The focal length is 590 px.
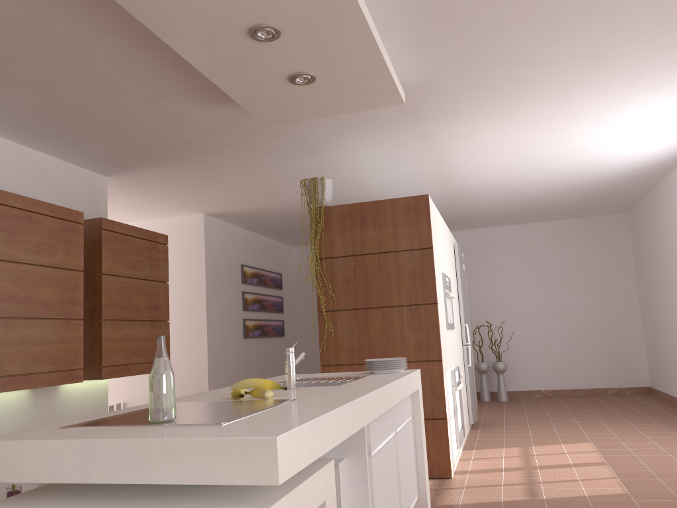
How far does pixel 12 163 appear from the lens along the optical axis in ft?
13.5

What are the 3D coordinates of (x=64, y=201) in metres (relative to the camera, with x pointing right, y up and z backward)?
(-2.14, 0.41, -4.57)

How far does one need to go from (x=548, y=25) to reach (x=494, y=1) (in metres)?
0.42

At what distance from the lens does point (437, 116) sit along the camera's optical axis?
162 inches

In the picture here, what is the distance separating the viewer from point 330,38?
269 cm

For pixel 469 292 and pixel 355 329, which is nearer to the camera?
pixel 355 329

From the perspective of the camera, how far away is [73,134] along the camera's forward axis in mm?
4064

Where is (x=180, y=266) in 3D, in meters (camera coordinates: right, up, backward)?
(-1.81, -0.14, -6.73)

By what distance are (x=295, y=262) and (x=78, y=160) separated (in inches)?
205

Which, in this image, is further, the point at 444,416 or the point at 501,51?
the point at 444,416

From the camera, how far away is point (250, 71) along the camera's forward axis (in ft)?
9.73

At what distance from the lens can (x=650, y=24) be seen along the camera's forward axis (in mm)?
3013

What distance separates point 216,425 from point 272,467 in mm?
282

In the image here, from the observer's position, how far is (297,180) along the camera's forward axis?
5.58 meters

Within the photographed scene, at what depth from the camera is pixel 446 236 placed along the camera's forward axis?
545 centimetres

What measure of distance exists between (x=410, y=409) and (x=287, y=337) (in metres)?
5.97

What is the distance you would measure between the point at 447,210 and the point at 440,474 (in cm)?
398

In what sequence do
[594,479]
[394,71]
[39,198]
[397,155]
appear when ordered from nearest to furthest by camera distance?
[394,71]
[594,479]
[39,198]
[397,155]

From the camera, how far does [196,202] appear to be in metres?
6.17

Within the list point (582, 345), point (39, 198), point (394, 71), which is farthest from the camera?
point (582, 345)

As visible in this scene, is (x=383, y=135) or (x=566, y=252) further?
(x=566, y=252)

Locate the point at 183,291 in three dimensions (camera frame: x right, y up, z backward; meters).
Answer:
(-1.77, -0.43, -6.68)

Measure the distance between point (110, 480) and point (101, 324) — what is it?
3196 millimetres
